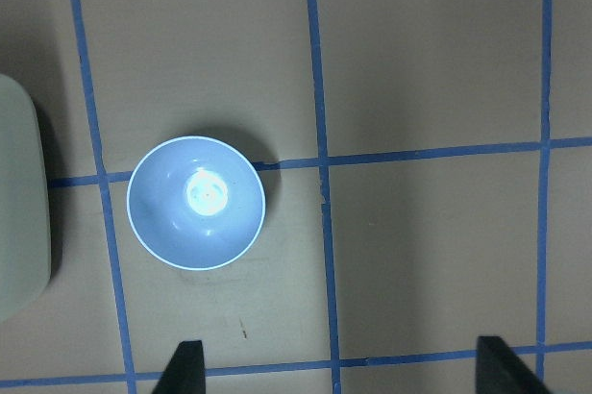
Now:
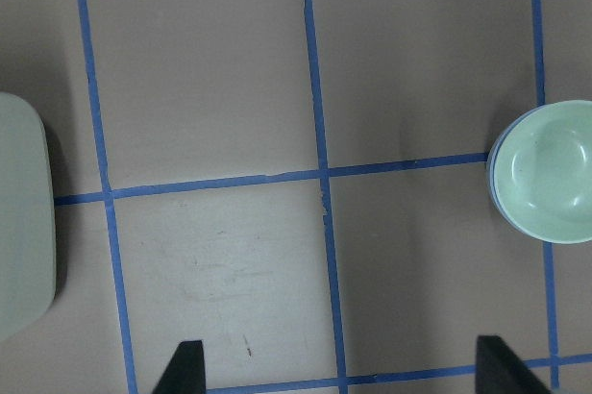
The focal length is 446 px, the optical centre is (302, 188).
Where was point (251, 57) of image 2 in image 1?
[250, 39]
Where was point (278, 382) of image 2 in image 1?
[272, 364]
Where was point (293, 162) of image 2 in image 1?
[292, 150]
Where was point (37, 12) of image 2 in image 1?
out of view
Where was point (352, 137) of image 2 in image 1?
[352, 126]
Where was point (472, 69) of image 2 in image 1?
[477, 59]
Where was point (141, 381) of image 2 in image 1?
[138, 359]
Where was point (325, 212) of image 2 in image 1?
[323, 201]
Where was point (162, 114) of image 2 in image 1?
[158, 97]
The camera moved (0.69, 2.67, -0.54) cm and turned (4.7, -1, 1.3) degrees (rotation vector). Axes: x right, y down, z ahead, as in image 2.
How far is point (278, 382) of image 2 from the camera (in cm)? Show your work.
In image 1: (272, 364)
Lens distortion: small
Corrected for the turn = (272, 364) rotated by (-4.7, 1, -1.3) degrees = (283, 408)
Parallax in y = 408 - 382 = 26 px
Pixels from centre = 408 - 188 = 220 px
Depth = (focal length * move down - pixels from centre * move ahead) / parallax = (446 * 2.67 - 220 * (-0.54)) / 26 = (1190.82 - (-118.8)) / 26 = 1309.62 / 26 = 50.4 cm
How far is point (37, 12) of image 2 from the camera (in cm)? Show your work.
In image 1: out of view, so can't triangulate
Depth ~ 47.6 cm
